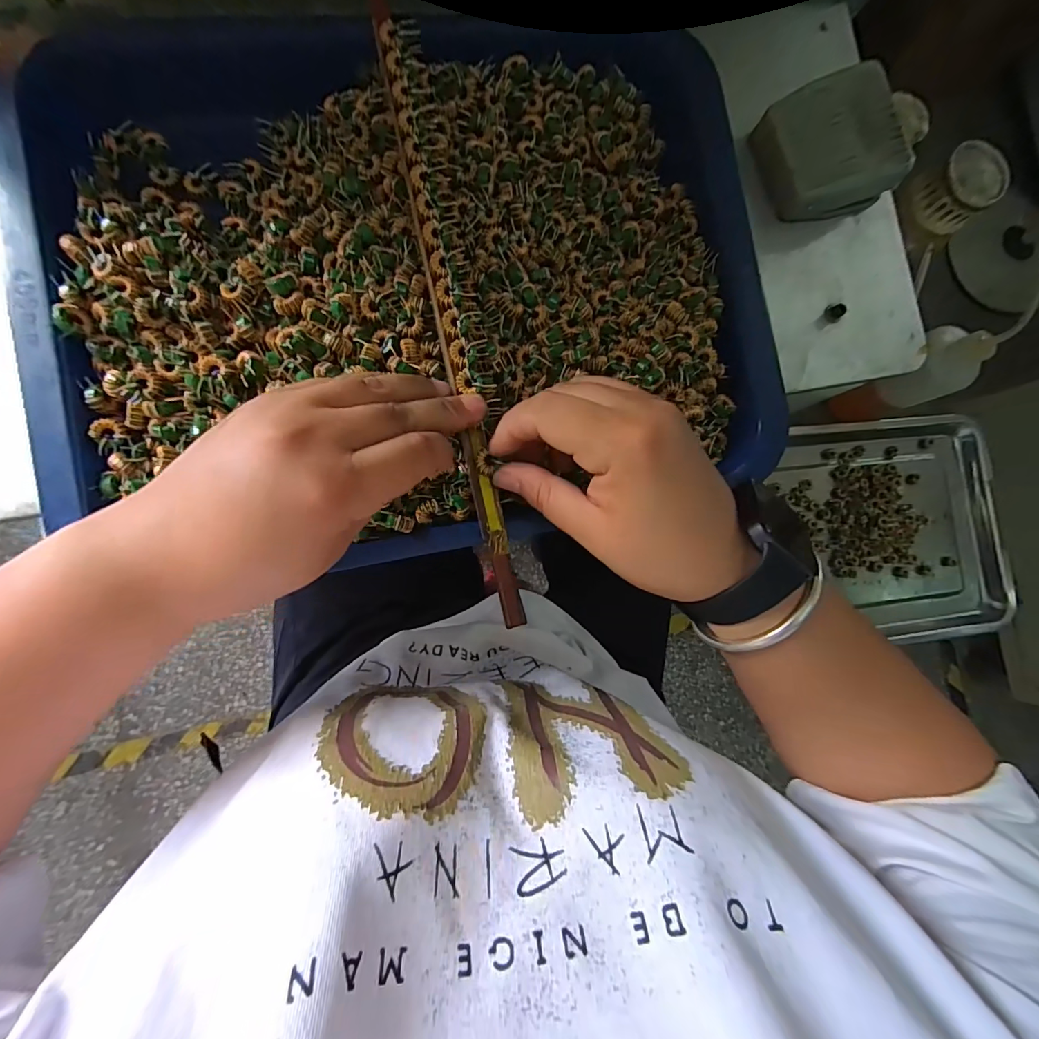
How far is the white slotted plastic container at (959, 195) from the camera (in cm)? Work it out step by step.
Edges: (915, 224), (1003, 155)
Real size ≈ 10.5 cm
Apparent size = √((1003 − 915)² + (224 − 155)²) = 112 px
Focal length ≈ 450 px
Depth = focal length × real size ÷ apparent size = 450 × 10.5 ÷ 112 = 42.2 cm
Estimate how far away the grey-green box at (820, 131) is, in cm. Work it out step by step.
Edges: (759, 175), (901, 123)
Real size ≈ 10.0 cm
Apparent size = √((901 − 759)² + (175 − 123)²) = 151 px
Depth = focal length × real size ÷ apparent size = 450 × 10.0 ÷ 151 = 29.8 cm
